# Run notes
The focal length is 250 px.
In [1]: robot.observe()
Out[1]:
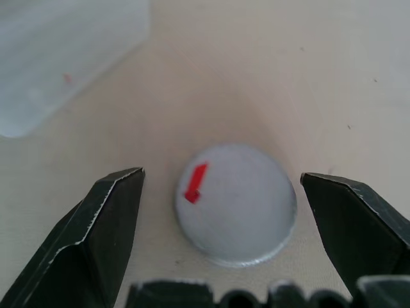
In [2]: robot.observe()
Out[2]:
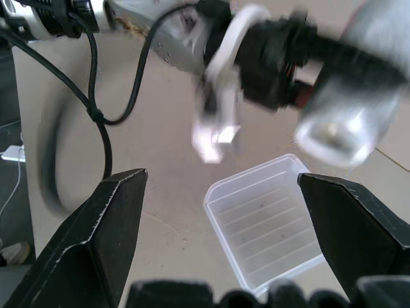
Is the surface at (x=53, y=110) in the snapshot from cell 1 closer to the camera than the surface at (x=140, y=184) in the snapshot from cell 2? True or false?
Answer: False
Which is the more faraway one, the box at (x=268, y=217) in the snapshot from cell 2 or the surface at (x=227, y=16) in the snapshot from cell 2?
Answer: box at (x=268, y=217) in the snapshot from cell 2
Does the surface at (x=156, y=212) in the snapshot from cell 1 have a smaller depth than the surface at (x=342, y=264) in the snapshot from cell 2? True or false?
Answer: False
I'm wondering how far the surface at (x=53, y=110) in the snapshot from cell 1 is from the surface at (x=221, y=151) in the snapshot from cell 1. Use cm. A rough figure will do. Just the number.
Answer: 9
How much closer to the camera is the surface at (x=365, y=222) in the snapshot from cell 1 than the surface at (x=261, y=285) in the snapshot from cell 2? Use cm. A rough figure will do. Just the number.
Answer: 16
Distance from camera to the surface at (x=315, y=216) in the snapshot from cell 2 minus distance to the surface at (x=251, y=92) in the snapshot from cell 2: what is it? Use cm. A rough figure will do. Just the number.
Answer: -9
